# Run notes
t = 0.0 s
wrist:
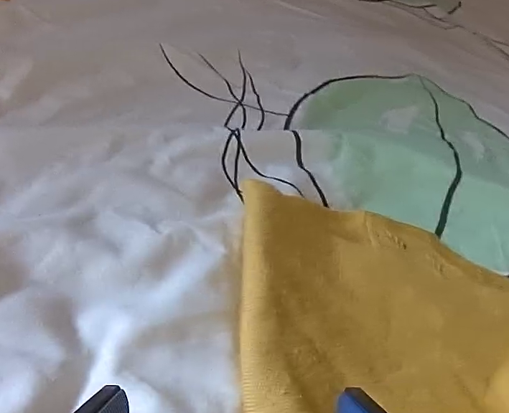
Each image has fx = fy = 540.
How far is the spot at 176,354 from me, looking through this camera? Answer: About 19.5 centimetres
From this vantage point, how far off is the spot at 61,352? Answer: About 18.1 centimetres
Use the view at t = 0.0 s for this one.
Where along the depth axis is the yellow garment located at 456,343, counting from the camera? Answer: About 24.4 centimetres
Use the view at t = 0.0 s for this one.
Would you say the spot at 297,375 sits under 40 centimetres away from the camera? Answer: Yes
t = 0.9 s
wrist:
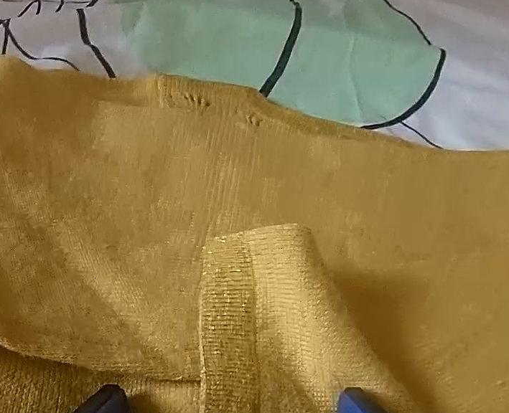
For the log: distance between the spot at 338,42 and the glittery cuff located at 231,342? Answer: About 22.9 centimetres
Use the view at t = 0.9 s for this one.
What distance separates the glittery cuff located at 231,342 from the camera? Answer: About 14.3 centimetres
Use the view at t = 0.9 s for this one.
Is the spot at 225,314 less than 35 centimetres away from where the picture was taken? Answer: Yes
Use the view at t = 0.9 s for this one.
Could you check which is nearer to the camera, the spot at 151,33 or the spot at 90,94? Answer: The spot at 90,94
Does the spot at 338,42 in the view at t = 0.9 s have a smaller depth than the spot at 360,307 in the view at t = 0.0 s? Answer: No
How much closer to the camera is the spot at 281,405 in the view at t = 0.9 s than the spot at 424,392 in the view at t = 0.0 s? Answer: 8.1 centimetres
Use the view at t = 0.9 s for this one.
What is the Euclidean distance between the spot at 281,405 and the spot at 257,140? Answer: About 11.9 centimetres
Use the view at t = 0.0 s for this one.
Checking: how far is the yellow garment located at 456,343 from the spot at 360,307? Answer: About 5.4 centimetres
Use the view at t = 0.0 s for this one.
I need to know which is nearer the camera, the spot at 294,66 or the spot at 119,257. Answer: The spot at 119,257
